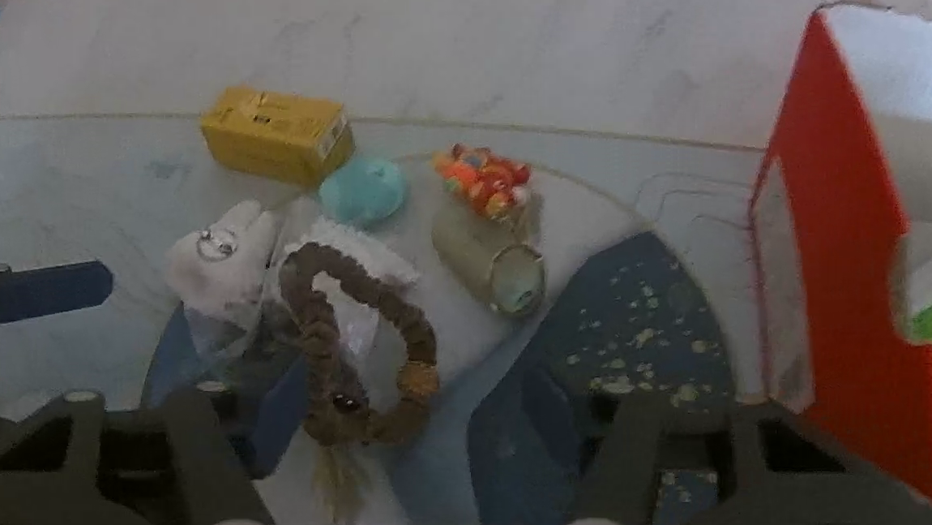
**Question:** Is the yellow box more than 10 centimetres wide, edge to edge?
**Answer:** no

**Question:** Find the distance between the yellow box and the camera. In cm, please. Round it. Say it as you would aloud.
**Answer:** twenty-eight centimetres

